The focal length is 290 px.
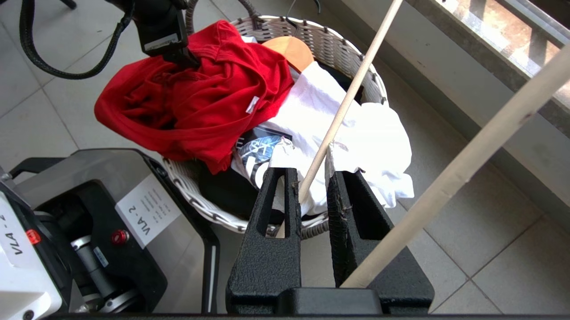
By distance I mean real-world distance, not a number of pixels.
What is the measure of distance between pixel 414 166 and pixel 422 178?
3.4 cm

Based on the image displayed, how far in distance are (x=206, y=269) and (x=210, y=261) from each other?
0.013 meters

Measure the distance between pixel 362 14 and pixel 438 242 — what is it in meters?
0.596

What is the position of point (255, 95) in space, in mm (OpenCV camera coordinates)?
(-39, -82, 369)

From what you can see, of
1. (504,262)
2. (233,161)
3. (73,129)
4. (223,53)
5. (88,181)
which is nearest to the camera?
(223,53)

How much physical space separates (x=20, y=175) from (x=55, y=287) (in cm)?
33.0

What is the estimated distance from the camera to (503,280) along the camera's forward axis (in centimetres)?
64.8

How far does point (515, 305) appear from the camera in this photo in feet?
2.077

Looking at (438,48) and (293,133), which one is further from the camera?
(438,48)

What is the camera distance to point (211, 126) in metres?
0.362

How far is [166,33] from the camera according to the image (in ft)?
0.980

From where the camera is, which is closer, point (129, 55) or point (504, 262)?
point (504, 262)

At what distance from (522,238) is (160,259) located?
2.526 feet

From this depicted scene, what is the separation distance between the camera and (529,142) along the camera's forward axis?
0.569m

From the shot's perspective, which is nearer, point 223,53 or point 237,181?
point 223,53

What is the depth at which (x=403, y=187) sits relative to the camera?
14.71 inches

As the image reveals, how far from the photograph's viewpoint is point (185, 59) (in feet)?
1.108

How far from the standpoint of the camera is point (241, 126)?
0.364 meters

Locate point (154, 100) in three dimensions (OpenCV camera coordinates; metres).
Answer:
(-0.177, -0.082, 0.393)

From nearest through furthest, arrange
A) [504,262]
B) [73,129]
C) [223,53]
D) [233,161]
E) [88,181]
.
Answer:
[223,53]
[233,161]
[88,181]
[504,262]
[73,129]

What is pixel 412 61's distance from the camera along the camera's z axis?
27.85 inches

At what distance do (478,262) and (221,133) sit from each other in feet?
2.161

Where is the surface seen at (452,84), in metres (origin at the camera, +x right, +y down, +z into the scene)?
(0.366, -0.168, 0.641)
